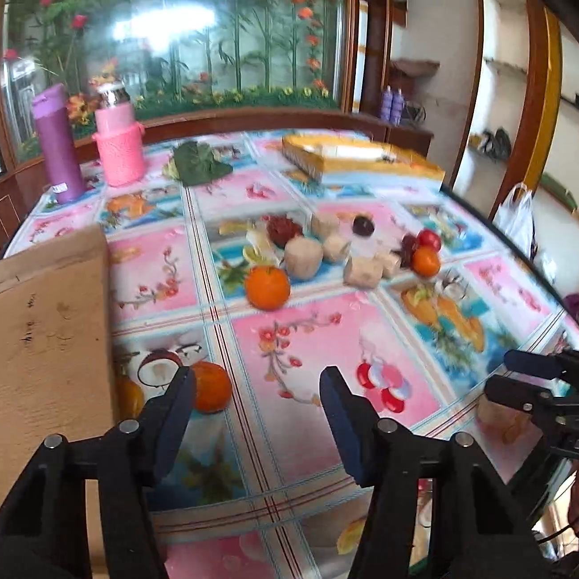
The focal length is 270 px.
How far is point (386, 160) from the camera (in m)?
0.47
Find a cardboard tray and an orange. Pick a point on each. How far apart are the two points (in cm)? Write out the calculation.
Cardboard tray: at (26, 300), depth: about 21.6 cm
Orange: at (265, 282), depth: about 20.6 cm
Offset across the image: about 25.6 cm
Depth offset = 21.6 - 20.6 = 1.0 cm
Straight-line distance = sqrt(offset across the image^2 + depth offset^2) = sqrt(25.6^2 + 1.0^2) = 25.6 cm
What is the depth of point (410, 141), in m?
1.25
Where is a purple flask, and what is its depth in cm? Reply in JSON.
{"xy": [67, 179], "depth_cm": 36.0}
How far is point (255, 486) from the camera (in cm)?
12.8
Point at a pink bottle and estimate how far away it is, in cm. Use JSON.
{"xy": [117, 135], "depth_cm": 33.8}
